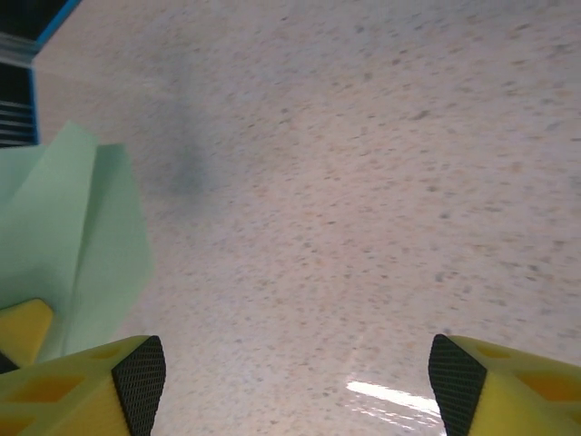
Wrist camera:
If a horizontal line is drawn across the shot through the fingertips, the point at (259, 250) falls above it.
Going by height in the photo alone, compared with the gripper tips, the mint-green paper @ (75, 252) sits higher.
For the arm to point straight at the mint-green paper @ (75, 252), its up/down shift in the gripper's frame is 0.047 meters down.
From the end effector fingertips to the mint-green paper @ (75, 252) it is 0.196 meters.
